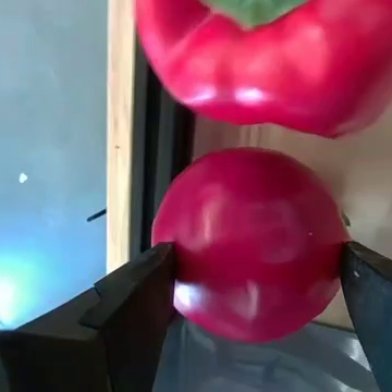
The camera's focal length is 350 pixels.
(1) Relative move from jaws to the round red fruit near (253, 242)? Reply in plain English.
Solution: To touch the round red fruit near (253, 242), the robot must shift its gripper 0.2 inches left, 0.5 inches up and 0.4 inches back.
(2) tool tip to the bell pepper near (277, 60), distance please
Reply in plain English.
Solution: The gap from the gripper tips to the bell pepper near (277, 60) is around 2.5 inches.
